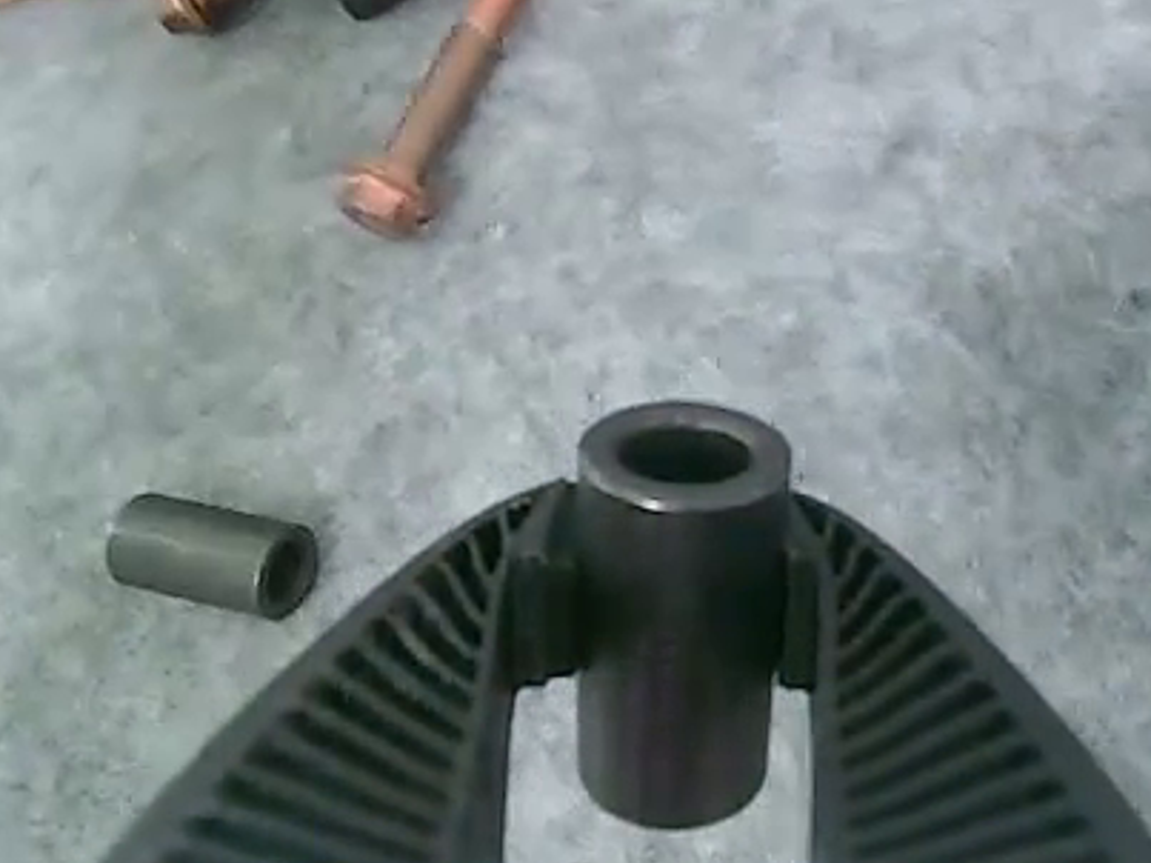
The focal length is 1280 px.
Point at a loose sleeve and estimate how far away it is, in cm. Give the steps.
Pixel: (209, 552)
Edges: (110, 532), (317, 578)
Size in pixels = √((317 − 110)² + (578 − 532)²) = 212 px
Physical size ≈ 4.0 cm
Distance = focal length × physical size / size in pixels = 1280 × 4.0 / 212 = 24.2 cm
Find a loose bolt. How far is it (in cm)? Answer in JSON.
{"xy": [449, 75], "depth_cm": 26.5}
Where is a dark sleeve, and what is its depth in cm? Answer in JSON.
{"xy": [675, 627], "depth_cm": 11.8}
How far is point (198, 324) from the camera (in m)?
0.268
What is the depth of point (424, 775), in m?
0.091
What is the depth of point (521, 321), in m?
0.253
